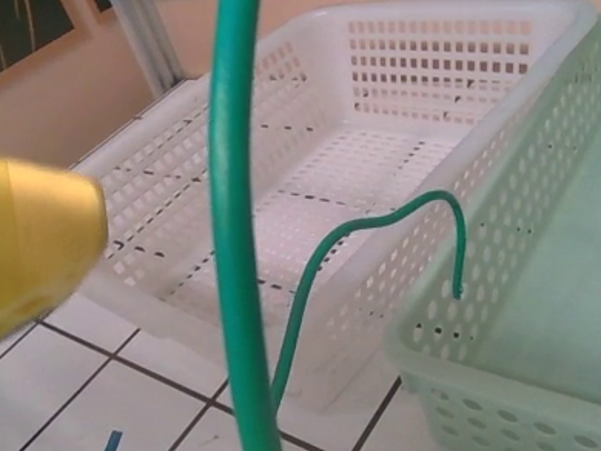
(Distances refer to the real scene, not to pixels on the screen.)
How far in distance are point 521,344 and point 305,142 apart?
0.293 meters

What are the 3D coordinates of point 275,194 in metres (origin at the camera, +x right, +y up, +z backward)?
(-0.022, 0.026, -0.526)

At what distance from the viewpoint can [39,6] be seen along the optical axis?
745mm

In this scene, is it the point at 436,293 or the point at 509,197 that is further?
the point at 509,197

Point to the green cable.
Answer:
[238, 200]

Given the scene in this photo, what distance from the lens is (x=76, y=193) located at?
0.122m

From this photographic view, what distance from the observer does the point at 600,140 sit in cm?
45.6

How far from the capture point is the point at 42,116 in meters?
0.763

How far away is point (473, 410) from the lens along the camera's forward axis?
10.02 inches

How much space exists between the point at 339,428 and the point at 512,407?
0.421 ft

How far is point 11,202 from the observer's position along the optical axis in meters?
0.123

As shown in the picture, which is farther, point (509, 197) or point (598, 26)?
point (598, 26)

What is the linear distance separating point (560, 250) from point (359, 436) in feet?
0.571

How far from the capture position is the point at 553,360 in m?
0.320

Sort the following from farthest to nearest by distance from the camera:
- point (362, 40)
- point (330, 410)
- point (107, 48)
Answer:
1. point (107, 48)
2. point (362, 40)
3. point (330, 410)

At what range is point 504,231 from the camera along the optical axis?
1.123 ft

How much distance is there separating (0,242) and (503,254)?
283 mm

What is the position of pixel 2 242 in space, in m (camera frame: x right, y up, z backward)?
(-0.062, -0.004, -0.123)
